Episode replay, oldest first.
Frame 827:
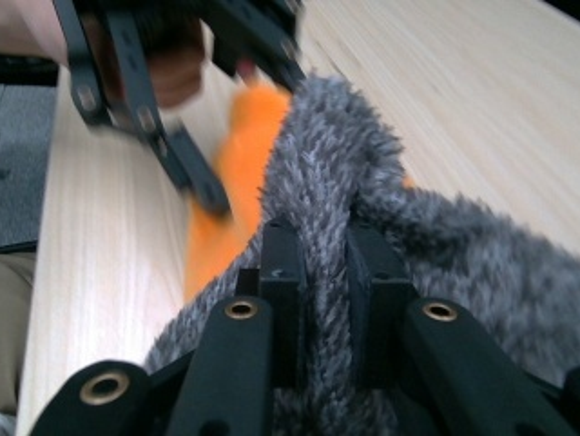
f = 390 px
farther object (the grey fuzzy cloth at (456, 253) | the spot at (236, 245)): spot at (236, 245)
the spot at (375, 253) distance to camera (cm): 7.8
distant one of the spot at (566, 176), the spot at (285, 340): spot at (566, 176)
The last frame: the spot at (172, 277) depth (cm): 23.2
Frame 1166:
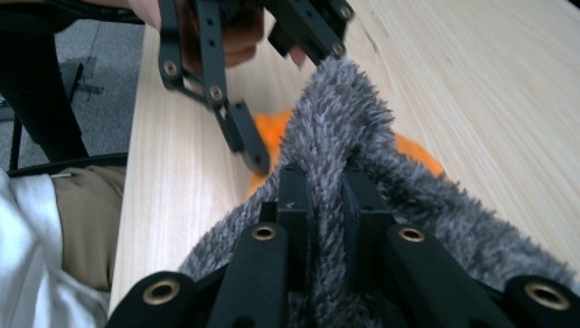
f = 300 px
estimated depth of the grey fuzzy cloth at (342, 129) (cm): 8.9
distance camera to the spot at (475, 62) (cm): 34.8
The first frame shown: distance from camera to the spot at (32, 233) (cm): 104.2
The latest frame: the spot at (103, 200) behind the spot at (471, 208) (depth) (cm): 21.0
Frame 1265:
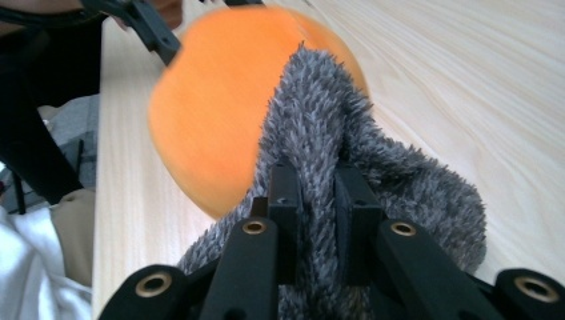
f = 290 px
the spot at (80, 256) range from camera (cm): 27.8
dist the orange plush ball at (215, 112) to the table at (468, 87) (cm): 20.1
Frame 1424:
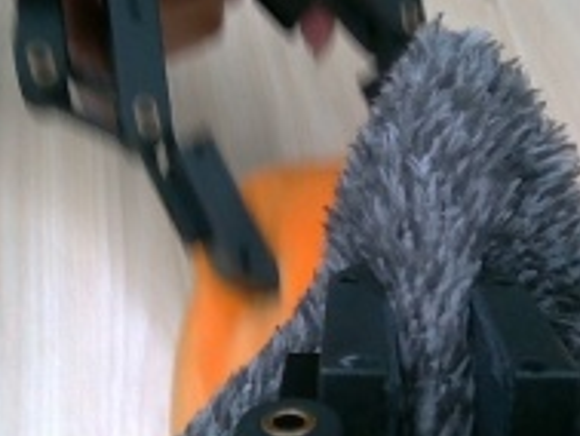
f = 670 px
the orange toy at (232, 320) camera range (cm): 13.5
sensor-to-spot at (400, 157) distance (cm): 9.1
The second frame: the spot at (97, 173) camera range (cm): 33.7
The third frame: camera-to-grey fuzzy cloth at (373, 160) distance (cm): 9.1
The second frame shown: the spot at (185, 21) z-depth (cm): 14.5
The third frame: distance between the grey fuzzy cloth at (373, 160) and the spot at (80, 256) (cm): 30.6
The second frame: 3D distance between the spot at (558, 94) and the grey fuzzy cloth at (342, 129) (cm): 37.2
